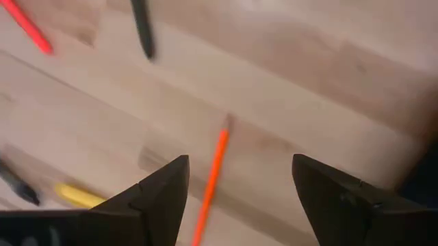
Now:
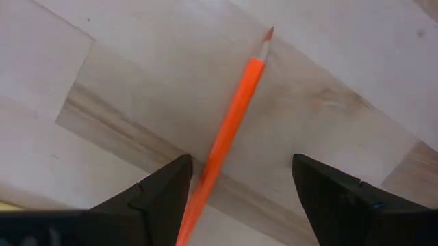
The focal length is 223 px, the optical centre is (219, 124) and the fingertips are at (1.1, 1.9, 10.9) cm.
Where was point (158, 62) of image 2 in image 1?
[179, 133]
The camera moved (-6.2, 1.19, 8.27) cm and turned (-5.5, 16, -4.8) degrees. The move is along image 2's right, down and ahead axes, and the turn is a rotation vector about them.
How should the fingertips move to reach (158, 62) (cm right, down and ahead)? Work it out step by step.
Same point in image 1: (179, 133)
Lens distortion: small
With the camera's turn undone = (179, 133) rotated by (5.5, -16, 4.8) degrees = (110, 105)
Disparity in x = 110 - 158 = -48 px
Pixels from centre = 110 - 219 = -109 px
Depth = (focal length * move right - pixels from centre * move ahead) / disparity = (223 * (-6.2) - (-109) * 8.27) / (-48) = (-1382.6 - (-901.43)) / (-48) = -481.17 / (-48) = 10.0 cm
Right of the camera = (x - centre x) * depth / focal length = (158 - 219) * 10.0 / 223 = -2.7 cm
Down from the camera = (y - centre y) * depth / focal length = (62 - 124) * 10.0 / 223 = -2.8 cm
From the fingertips = (right, down, depth) - fingertips = (-2.7, -2.8, 10.0) - (1.1, 1.9, 10.9) = (-3.8, -4.7, -0.9) cm
Is that point where the fingertips would close? no
